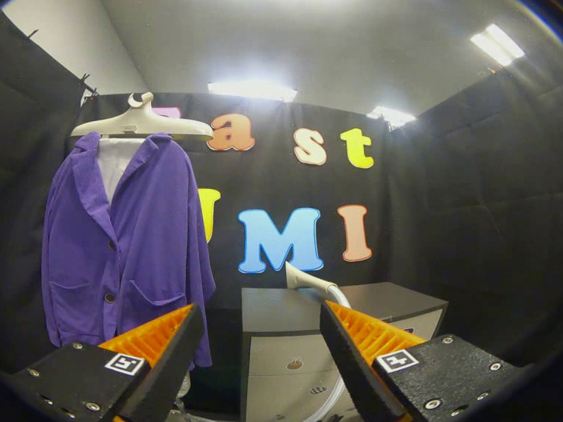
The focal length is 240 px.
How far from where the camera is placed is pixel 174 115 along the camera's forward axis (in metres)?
0.992

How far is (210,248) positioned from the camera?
91.0 cm

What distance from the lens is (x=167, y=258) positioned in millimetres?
398

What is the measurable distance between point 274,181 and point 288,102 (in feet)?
1.857

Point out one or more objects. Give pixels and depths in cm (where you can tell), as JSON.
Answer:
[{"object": "grey cabinet", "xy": [289, 355], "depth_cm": 39.8}, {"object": "cream hanger", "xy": [141, 125]}]

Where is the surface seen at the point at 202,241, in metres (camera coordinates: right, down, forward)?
(-0.160, 0.073, 0.471)

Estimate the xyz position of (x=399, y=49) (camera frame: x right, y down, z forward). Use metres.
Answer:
(1.523, -2.227, 2.032)

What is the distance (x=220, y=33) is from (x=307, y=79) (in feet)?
4.608

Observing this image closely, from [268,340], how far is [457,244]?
87.9 centimetres

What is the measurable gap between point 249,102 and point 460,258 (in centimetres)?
132.5

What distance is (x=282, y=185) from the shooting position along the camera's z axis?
3.472 ft

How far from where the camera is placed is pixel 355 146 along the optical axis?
1223 mm

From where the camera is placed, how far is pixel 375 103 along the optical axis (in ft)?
10.831

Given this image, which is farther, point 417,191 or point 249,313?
point 417,191

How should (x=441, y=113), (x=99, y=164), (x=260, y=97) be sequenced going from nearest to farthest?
(x=99, y=164) < (x=441, y=113) < (x=260, y=97)

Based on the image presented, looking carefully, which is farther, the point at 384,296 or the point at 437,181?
the point at 437,181

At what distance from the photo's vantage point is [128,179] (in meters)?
0.394

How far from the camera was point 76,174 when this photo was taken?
34.1 centimetres
